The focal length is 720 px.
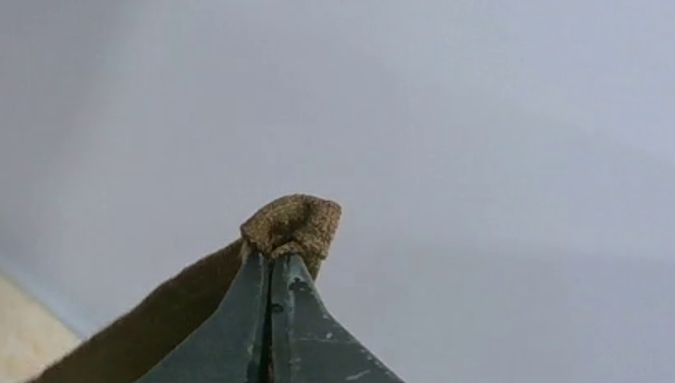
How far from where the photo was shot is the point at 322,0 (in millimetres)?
779

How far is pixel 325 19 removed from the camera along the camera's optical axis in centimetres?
78.7

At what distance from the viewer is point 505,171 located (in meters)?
0.873

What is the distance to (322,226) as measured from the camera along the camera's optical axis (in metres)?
0.149

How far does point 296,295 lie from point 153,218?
78.5 centimetres

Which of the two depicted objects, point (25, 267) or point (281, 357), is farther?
point (25, 267)

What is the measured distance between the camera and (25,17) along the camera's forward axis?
76.0cm

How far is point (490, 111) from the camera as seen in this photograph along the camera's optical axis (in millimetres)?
842

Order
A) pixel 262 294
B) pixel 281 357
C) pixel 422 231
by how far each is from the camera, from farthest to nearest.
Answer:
pixel 422 231 → pixel 262 294 → pixel 281 357

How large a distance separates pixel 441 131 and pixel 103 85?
395 millimetres

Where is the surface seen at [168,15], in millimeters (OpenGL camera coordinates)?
(-188, 194, -775)

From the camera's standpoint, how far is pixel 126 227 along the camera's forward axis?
87.3 centimetres

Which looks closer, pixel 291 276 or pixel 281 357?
pixel 281 357

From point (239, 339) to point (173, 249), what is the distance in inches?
32.20

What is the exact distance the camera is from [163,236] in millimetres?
881

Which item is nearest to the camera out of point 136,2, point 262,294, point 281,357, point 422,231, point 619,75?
point 281,357

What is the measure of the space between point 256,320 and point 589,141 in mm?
820

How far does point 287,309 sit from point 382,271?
817 mm

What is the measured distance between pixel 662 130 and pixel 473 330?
33.7 centimetres

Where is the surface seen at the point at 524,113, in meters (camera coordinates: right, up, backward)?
(0.213, 0.090, -0.845)

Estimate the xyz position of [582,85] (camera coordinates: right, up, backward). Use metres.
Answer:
(0.275, 0.120, -0.833)

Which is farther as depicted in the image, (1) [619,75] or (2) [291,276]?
(1) [619,75]

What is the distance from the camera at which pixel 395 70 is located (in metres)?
0.816
